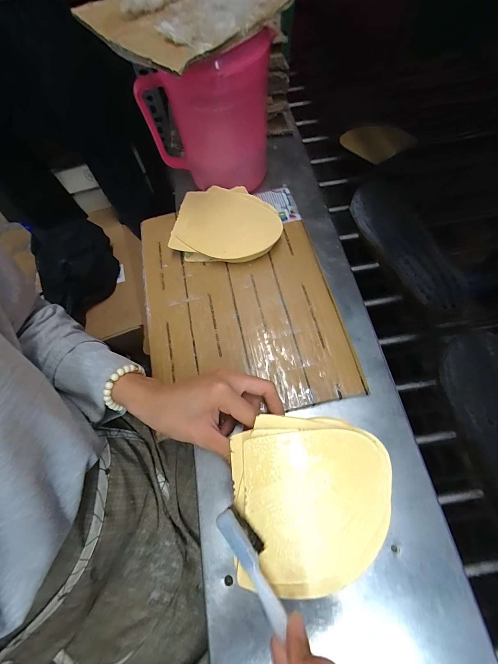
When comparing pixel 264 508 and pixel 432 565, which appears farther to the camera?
pixel 432 565

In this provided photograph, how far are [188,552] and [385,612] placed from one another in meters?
0.294

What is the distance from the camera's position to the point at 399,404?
30.9cm

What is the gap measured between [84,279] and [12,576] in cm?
47.9

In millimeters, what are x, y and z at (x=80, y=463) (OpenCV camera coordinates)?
(-147, 115, 242)

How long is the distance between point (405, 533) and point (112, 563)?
1.058ft

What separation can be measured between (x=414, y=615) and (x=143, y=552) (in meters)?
0.319

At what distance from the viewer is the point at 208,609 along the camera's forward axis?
251 mm

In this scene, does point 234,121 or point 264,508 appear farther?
point 234,121

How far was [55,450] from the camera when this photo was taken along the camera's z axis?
221 millimetres

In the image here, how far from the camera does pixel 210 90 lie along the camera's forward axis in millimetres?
295

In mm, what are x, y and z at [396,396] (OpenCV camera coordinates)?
(166, 72, 313)

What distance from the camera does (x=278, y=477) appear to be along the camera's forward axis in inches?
8.79

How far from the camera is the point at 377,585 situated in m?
0.252

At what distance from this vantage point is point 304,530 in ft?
0.682

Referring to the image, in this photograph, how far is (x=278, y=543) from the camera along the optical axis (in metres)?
0.207

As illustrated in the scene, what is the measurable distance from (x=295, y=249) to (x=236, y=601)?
396 mm

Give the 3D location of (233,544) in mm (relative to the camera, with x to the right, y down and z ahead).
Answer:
(-11, 152, 198)

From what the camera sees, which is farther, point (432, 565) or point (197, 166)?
point (197, 166)

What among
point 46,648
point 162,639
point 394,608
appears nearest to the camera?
point 394,608

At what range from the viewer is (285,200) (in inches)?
17.02

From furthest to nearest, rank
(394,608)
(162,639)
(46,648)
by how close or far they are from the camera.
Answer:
1. (162,639)
2. (46,648)
3. (394,608)

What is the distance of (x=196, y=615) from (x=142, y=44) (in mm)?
701
